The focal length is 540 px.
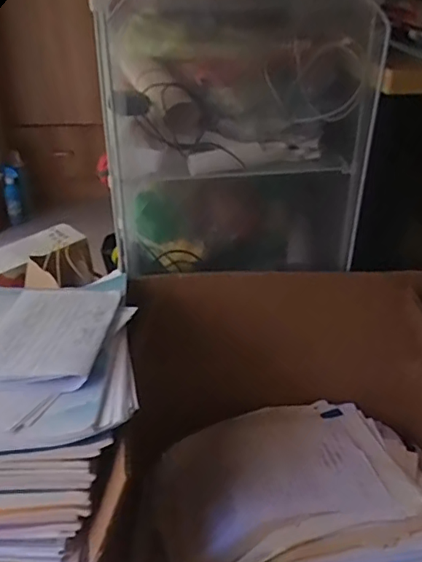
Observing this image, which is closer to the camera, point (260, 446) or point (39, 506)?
point (39, 506)

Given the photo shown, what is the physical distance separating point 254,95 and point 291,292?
0.255 m

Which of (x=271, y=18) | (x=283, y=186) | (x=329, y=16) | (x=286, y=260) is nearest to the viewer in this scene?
(x=329, y=16)

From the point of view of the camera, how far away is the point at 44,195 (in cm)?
213.7

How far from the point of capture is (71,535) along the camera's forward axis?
1.802 feet

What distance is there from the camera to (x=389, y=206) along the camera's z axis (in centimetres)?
101.6

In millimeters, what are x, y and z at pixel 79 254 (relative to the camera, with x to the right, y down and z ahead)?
(-279, -57, 1146)

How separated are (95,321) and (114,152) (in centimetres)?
20.7

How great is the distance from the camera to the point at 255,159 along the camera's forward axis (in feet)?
2.333

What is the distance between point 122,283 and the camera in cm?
69.6

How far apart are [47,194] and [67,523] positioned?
1.775m

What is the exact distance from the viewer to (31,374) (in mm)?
522

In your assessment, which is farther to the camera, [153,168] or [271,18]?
[271,18]

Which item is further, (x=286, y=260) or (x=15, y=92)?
(x=15, y=92)

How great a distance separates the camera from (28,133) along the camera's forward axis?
203.2 centimetres

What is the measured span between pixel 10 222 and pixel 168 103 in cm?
148.3

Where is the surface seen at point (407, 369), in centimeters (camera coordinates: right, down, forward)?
(26.5, 12.1, 73.4)

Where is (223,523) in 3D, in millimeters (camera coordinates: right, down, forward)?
(16, 313, 687)

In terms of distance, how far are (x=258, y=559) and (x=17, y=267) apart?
77.8 centimetres

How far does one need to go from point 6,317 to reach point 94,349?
13.1 cm

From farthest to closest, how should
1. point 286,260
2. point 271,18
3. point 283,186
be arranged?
point 271,18
point 286,260
point 283,186

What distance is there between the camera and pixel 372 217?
106.7 cm

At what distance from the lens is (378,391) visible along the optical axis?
769 mm
